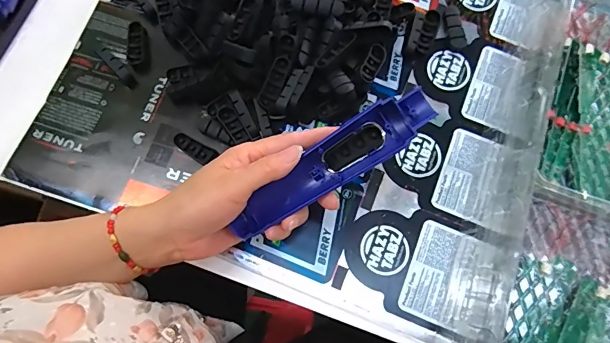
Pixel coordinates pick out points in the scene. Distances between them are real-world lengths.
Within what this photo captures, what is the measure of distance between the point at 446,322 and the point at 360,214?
4.53 inches

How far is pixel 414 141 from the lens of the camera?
1.296 ft

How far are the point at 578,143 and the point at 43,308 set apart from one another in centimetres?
42.7

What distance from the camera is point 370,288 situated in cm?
35.7

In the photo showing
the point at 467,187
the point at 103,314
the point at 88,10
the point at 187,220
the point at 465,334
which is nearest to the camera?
the point at 103,314

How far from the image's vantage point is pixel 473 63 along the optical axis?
0.416 metres

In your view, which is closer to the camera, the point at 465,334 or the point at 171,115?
the point at 465,334

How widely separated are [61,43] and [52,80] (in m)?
0.042

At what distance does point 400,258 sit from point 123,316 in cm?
22.5

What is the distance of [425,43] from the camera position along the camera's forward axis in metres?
0.411

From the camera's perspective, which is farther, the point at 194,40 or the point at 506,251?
the point at 194,40

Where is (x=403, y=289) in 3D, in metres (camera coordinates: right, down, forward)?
(0.085, 0.102, 0.356)

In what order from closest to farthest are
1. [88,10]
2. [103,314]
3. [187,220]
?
1. [103,314]
2. [187,220]
3. [88,10]

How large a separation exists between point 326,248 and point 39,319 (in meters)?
0.213

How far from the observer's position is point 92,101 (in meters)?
0.401

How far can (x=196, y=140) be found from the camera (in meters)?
0.384

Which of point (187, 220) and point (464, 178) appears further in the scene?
point (464, 178)

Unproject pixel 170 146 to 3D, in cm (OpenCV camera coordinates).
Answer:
(-12.6, -2.4, 38.7)

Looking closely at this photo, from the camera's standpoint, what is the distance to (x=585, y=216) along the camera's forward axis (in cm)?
34.9

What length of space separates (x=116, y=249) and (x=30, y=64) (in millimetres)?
234

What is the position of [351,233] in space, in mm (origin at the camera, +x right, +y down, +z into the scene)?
(41, 55, 368)

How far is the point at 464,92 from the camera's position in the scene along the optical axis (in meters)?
0.409

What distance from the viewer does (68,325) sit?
9.47 inches
